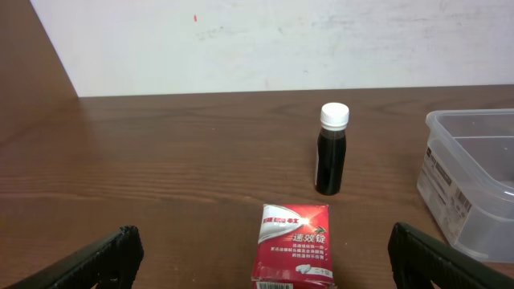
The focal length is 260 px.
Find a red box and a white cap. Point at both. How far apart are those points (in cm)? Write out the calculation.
Red box: pixel (293, 261), depth ~ 19.7 cm
White cap: pixel (334, 111), depth ~ 27.4 cm
Offset in the image plane ~ 13.5 cm
Depth offset = 27.4 - 19.7 = 7.7 cm
Total distance = sqrt(offset in the image plane**2 + depth offset**2) = sqrt(13.5**2 + 7.7**2) = 15.5 cm
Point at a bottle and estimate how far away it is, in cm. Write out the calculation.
Position in the image: (331, 151)
Edges: (317, 147), (345, 150)
Apparent size = sqrt((345 - 317)**2 + (150 - 147)**2) = 28 px
Real size ~ 3.1 cm
Distance from the camera = focal length * real size / apparent size = 260 * 3.1 / 28 = 28.8 cm
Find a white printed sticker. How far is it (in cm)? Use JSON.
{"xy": [448, 204], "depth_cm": 26.3}
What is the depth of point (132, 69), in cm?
59.4
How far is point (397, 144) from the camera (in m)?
0.41
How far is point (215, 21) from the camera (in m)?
0.52
